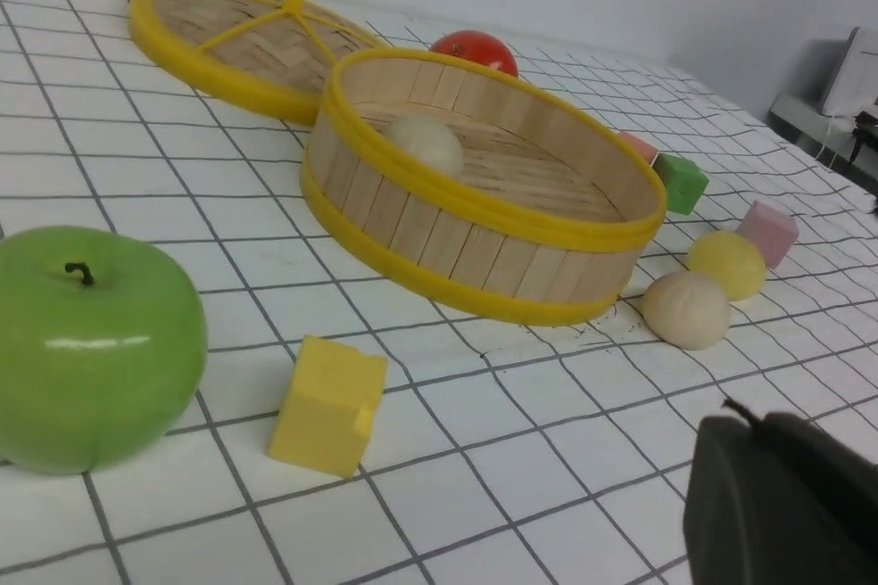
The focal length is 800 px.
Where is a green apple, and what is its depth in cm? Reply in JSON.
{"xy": [71, 332], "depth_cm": 23.5}
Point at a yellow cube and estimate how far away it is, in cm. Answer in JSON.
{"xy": [321, 434], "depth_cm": 29.8}
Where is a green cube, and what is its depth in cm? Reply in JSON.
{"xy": [683, 177], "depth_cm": 63.9}
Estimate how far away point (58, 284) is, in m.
0.242
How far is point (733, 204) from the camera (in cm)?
73.3
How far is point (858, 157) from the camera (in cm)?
129.9
